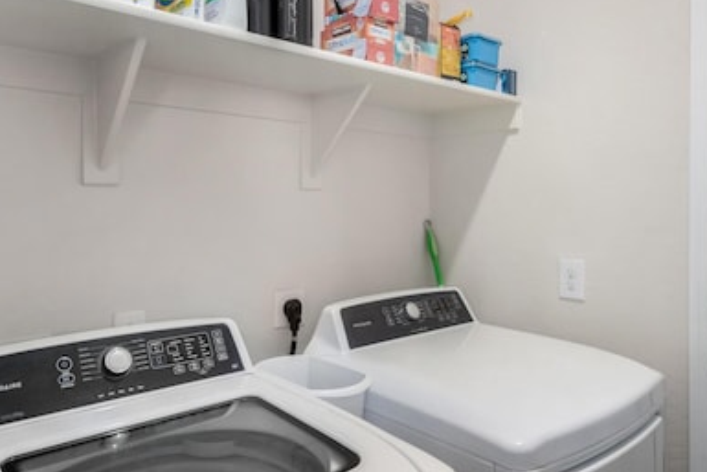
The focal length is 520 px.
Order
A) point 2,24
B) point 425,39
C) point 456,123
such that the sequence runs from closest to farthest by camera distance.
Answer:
1. point 2,24
2. point 425,39
3. point 456,123

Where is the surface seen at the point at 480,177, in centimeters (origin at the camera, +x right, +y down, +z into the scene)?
(47, -22, 197)

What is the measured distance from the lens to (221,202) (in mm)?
1485

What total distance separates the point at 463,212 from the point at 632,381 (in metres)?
0.91

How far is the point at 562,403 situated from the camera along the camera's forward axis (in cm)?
111

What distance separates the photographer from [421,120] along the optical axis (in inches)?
82.0

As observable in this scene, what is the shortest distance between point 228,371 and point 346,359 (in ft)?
1.10

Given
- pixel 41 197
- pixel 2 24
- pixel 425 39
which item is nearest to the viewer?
pixel 2 24

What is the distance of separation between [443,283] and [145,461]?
4.70 feet

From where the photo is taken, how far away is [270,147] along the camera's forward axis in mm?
1587

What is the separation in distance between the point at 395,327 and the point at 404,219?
582 millimetres

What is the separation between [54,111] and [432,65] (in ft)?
3.46

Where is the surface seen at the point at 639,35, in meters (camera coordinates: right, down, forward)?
(0.85, -0.60, 1.59)

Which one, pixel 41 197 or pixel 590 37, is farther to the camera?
pixel 590 37

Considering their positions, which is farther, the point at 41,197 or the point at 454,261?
the point at 454,261

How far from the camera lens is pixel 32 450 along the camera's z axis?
2.73ft

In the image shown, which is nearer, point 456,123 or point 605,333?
point 605,333

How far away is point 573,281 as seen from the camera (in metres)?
1.76

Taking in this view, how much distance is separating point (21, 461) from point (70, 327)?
45cm

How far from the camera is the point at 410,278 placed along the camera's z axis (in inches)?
81.2

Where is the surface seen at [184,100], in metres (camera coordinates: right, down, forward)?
(-0.46, -0.37, 1.38)

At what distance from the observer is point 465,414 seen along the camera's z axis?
1059 millimetres

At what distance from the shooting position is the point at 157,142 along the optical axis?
134 centimetres
